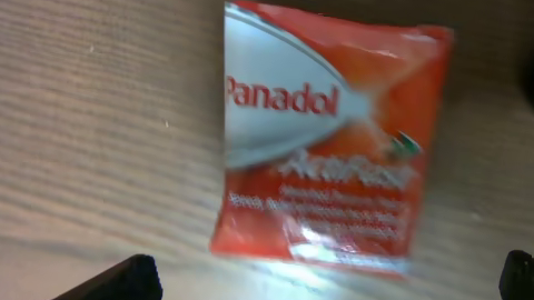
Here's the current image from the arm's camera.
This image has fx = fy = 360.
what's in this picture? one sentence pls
A red and white Panadol packet lies on a brownish wood-grain surface, with dark gripper tips at the bottom corners.

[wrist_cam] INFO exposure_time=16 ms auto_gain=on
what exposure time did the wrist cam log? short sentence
The logged exposure time is 16 ms.

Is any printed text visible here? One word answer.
Yes

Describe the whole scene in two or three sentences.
A red packet with a white Panadol logo panel sits near the middle of a brown-grey wood-grain surface. The image is a bit blurry, with glare along the packet's lower edge. Dark gripper tips poke in at the bottom left and right, and part of something dark shows at the upper right edge.

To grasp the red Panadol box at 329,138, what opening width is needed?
approx. 0.064 m

